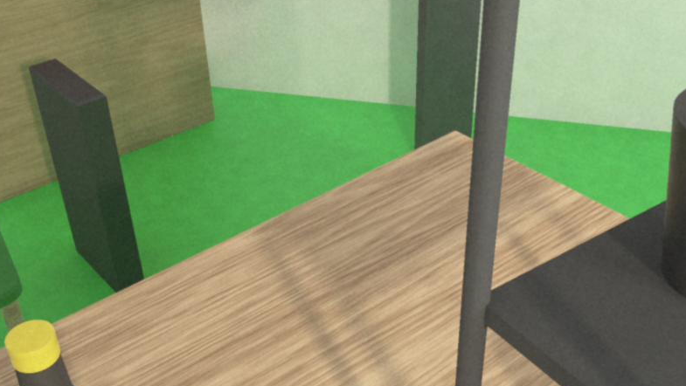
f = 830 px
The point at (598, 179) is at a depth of 8.4 feet.
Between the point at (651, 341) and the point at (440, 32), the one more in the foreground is the point at (651, 341).
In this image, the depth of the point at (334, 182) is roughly 8.5 feet.
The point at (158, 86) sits 9.0 feet from the camera.
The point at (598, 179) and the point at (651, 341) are 7.3 feet apart.
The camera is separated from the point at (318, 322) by 2.8 feet.
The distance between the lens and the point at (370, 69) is 9.7 feet.
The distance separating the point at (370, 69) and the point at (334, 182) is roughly 1.8 feet.
